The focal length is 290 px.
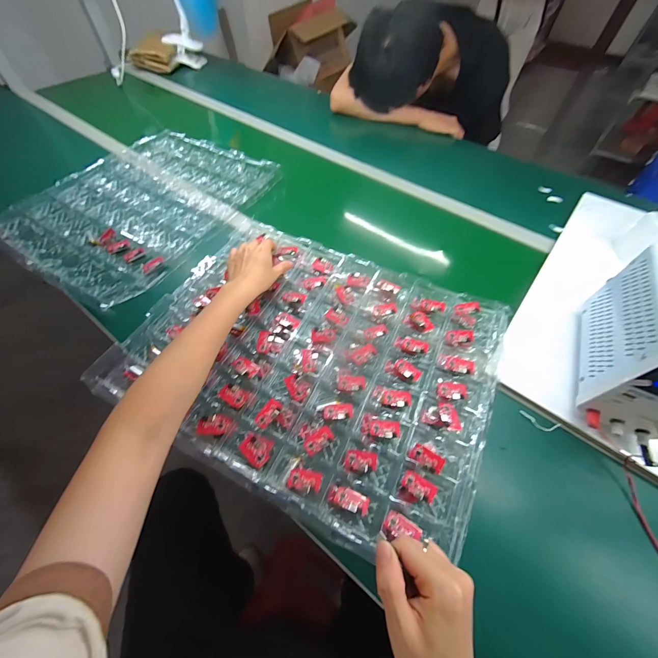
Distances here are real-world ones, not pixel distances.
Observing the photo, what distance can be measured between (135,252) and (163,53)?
95.5 centimetres

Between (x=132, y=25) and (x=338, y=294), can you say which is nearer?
(x=338, y=294)

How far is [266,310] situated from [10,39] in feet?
4.17

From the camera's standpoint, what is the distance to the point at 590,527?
0.36 metres

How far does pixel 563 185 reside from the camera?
27.57 inches

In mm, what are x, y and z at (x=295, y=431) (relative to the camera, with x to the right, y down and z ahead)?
(-42, 129, 367)

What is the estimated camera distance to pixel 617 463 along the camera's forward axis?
35.6 cm

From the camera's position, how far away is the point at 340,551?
31.0cm

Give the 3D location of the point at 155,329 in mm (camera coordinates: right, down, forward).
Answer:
(-261, 0, 440)

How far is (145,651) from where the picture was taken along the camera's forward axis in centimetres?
41.3

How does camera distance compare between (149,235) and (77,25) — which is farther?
(77,25)

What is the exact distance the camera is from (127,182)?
26.11 inches

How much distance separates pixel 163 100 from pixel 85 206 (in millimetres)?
801

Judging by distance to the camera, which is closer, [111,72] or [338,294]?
[338,294]

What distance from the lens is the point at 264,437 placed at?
371mm

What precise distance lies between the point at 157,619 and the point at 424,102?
1413 mm

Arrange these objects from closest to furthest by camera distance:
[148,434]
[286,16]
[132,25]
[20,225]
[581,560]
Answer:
[148,434]
[581,560]
[20,225]
[132,25]
[286,16]

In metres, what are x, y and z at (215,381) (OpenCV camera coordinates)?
(-0.156, 0.071, 0.401)

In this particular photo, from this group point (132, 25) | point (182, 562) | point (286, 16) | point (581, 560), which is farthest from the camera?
point (286, 16)

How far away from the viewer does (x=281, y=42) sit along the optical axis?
1877 mm

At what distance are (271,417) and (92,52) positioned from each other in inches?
71.98

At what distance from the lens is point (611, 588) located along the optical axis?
33.0 centimetres

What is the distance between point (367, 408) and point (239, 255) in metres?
0.29
